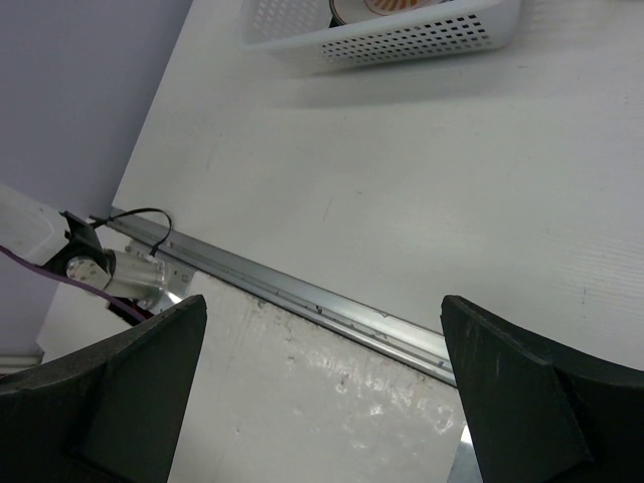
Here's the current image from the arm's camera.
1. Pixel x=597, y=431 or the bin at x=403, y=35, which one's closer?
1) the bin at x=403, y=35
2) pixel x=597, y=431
2
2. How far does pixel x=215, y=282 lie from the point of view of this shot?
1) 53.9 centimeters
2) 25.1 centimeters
1
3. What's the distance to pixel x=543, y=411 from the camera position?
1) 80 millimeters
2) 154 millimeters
1
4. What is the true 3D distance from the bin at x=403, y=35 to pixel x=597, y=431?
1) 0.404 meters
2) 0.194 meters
1
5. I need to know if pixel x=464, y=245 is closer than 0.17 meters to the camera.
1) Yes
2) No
2
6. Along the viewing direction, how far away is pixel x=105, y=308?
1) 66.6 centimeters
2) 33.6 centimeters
1
